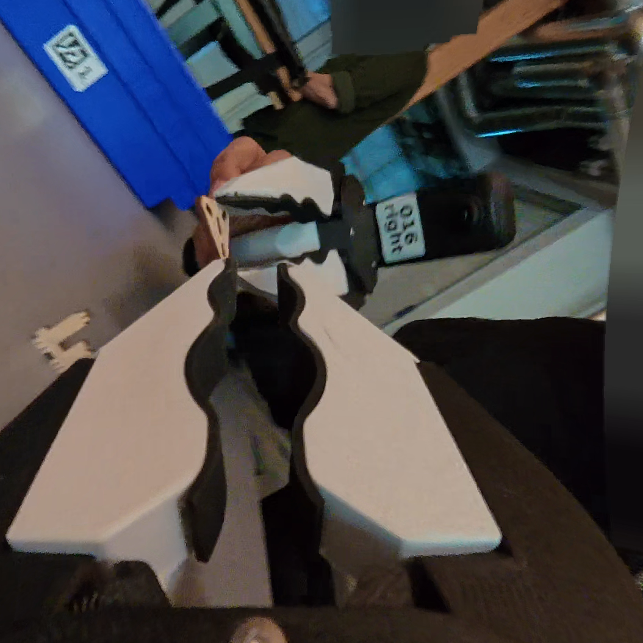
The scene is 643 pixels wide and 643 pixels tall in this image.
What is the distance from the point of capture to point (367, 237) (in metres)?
0.314

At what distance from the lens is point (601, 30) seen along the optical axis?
2.437m

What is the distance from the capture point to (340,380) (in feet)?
0.300

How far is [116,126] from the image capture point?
40.4cm

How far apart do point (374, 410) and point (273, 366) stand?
0.317 m

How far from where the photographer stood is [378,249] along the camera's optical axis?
1.087 feet

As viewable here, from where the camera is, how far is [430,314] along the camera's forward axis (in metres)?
3.285

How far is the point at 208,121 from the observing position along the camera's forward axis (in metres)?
0.409

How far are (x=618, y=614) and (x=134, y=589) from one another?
0.185 ft

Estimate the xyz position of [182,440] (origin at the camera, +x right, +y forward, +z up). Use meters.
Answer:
(-0.023, 0.076, -0.019)

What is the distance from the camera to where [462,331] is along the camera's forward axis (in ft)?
1.425

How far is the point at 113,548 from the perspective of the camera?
2.42 inches

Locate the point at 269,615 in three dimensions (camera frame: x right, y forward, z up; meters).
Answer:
(-0.006, 0.054, -0.032)

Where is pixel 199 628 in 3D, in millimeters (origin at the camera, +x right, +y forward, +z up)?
(-13, 51, -32)
